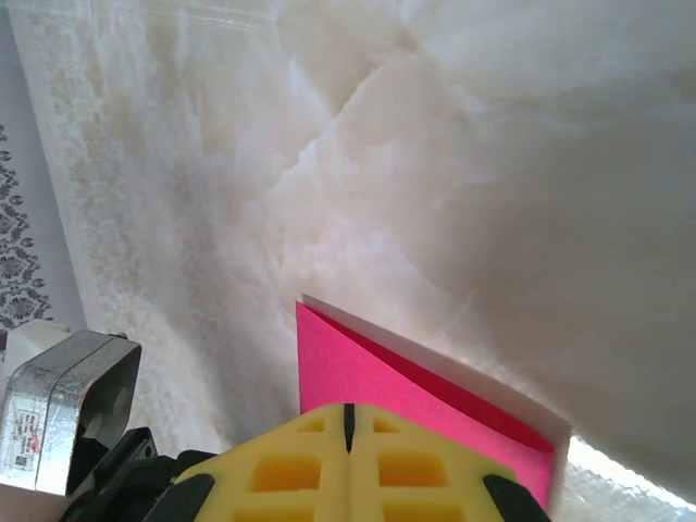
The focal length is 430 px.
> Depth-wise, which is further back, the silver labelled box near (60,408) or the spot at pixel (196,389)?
The more distant is the spot at pixel (196,389).
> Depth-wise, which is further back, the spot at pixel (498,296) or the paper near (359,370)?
The more distant is the paper near (359,370).
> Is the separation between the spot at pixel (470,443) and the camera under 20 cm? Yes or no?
Yes
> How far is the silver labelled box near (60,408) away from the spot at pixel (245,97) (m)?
They're about 0.118 m apart.
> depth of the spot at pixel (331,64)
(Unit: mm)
115 mm.
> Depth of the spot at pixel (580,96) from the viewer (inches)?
2.8 in from the camera.
